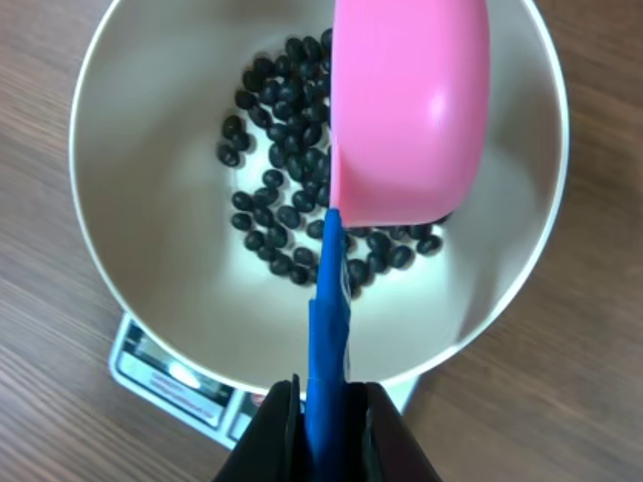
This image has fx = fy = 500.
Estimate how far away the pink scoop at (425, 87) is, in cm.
11.3
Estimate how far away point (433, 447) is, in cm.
25.6
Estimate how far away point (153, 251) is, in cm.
20.0
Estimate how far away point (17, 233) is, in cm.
30.6
